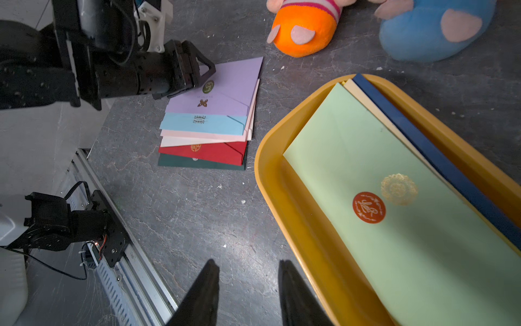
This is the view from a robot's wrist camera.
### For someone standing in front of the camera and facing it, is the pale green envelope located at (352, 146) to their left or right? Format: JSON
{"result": "left"}

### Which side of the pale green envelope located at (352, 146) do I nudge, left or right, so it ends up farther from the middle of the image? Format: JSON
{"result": "left"}

